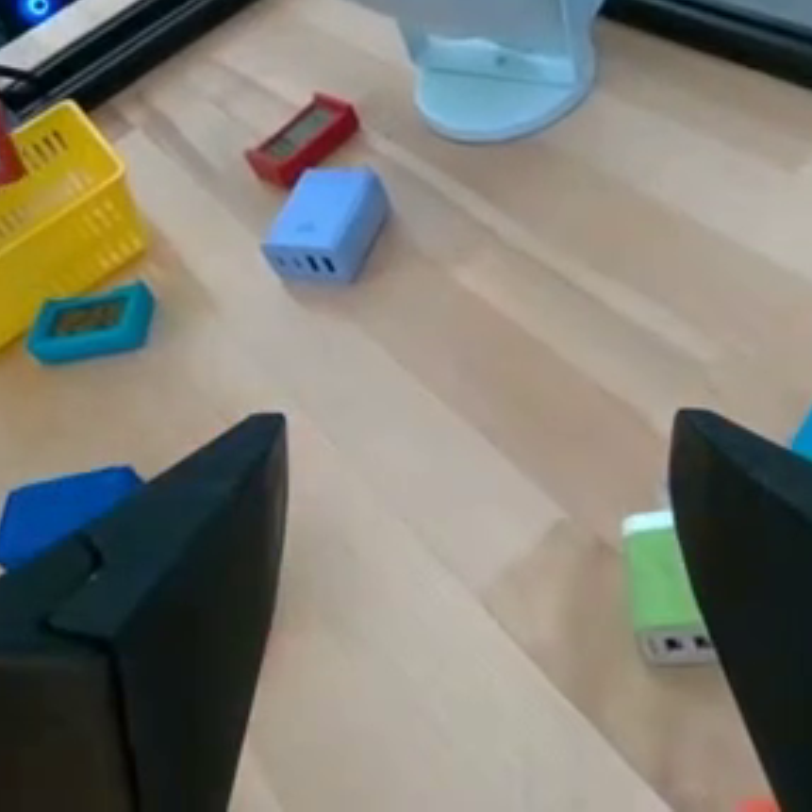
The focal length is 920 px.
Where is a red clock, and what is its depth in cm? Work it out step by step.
Pixel: (323, 123)
Edge pixels: (259, 177), (346, 105)
Size in the image = √((346 − 259)² + (177 − 105)²) = 113 px
True size ≈ 6.7 cm
Depth = focal length × true size / size in the image = 920 × 6.7 / 113 = 54.5 cm
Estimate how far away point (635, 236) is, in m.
0.420
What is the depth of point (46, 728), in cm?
5.0
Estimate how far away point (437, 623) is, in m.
0.326
